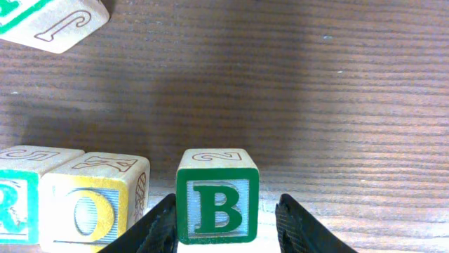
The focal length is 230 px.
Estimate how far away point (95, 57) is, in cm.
10.1
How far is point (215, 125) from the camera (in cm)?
11.0
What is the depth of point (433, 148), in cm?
12.0
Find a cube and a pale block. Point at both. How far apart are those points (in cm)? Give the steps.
Cube: pixel (94, 190), depth ≈ 7.9 cm
Pale block: pixel (45, 24), depth ≈ 7.7 cm
Difference across the image ≈ 5.9 cm
Depth difference = 7.9 - 7.7 = 0.2 cm
Distance = sqrt(difference across the image^2 + depth difference^2) = sqrt(5.9^2 + 0.2^2) = 5.9 cm
